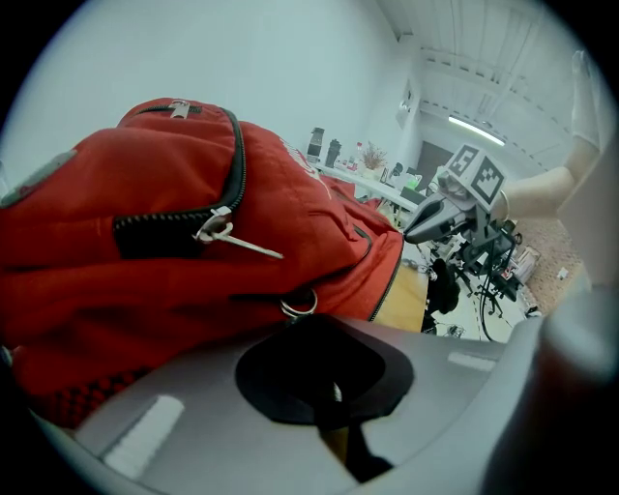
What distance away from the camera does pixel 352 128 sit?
3.988 feet

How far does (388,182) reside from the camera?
66.27 inches

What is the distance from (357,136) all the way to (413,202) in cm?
111.6

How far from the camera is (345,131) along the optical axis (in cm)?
118.5

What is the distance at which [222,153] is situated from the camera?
6.8 cm

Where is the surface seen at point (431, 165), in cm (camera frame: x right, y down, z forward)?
(373.5, -251.0, 344.4)

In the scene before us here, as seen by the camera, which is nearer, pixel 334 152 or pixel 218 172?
pixel 218 172

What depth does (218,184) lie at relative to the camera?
0.065 m

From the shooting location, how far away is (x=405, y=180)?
1.664 m

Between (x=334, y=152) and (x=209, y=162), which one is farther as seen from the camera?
(x=334, y=152)

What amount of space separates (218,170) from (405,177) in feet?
7.452

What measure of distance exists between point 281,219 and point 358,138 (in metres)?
1.843

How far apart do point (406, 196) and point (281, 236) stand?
975 mm

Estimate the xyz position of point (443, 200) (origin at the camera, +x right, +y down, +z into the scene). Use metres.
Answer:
(0.229, -0.080, 0.198)

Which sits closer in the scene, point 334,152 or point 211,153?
point 211,153

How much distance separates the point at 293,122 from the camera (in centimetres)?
81.0

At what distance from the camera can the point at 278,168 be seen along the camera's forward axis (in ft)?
0.346

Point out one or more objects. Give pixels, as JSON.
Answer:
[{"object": "small metal ring", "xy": [300, 307]}]
